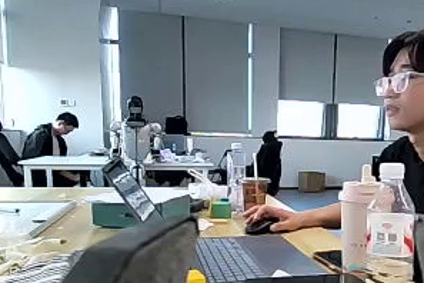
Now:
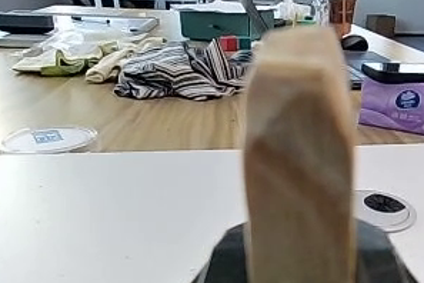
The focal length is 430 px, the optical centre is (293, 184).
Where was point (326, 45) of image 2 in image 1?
moved
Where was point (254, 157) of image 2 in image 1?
moved
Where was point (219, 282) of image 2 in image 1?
on the gripper
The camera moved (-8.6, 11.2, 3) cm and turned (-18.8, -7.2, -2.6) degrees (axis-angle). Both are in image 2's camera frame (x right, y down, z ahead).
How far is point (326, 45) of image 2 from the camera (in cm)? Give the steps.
In image 1: it moved, so can't triangulate
Depth by eye ~ 6.2 cm
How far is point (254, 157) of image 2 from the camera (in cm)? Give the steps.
In image 1: it moved, so can't triangulate
Depth by eye ~ 5.5 cm
